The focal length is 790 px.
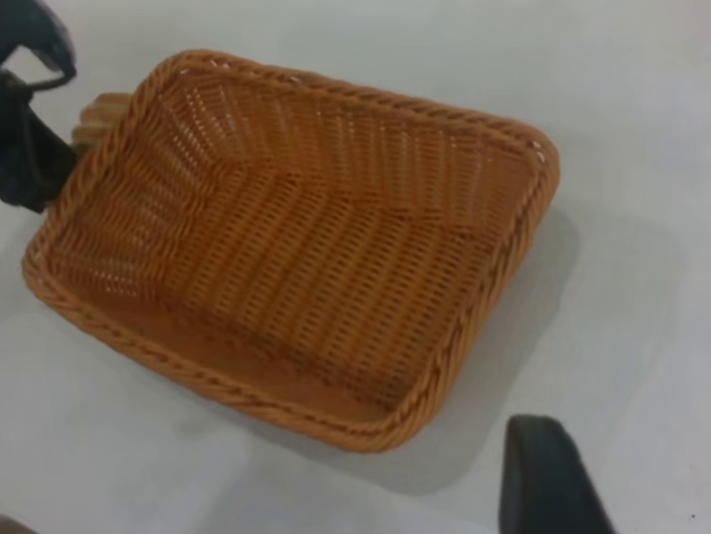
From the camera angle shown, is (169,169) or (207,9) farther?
(207,9)

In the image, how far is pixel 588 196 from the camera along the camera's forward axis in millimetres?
503

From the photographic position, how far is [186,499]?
1.602ft

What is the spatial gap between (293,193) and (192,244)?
82 mm

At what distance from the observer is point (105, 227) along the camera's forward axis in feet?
1.76

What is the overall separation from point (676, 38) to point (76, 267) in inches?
16.64

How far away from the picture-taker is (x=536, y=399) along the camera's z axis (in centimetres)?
45.2

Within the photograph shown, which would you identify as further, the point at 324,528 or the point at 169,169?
the point at 169,169

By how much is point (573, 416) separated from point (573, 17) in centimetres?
29.3

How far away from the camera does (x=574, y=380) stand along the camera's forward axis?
0.45 m

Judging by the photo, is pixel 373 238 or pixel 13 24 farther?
pixel 373 238

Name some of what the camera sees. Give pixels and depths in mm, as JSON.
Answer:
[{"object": "basket", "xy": [350, 98], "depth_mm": 496}]

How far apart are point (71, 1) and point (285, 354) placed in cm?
47.7

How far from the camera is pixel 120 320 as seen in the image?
0.47 m

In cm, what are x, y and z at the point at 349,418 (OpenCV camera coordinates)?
(-0.3, 7.7, 40.3)

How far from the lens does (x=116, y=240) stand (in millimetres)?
546

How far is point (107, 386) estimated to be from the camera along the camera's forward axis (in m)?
0.55

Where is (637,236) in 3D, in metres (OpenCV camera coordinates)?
(0.167, -0.018, 0.480)
